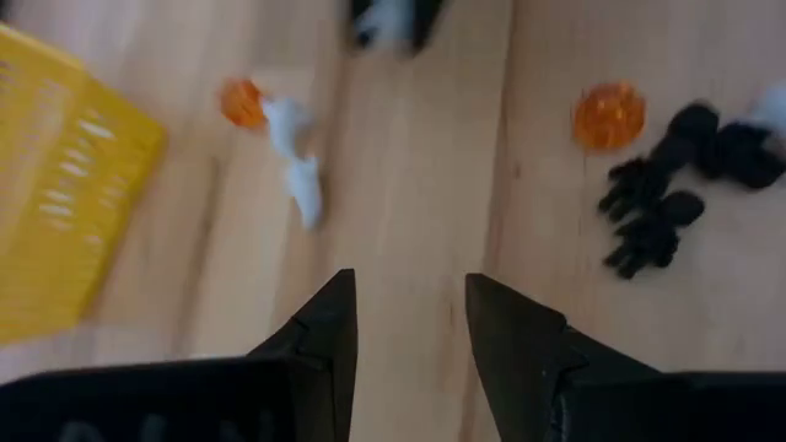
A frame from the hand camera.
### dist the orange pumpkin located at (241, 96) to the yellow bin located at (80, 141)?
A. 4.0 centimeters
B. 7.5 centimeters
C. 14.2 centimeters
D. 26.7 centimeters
B

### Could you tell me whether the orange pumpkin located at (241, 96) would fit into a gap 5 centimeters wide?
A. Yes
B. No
A

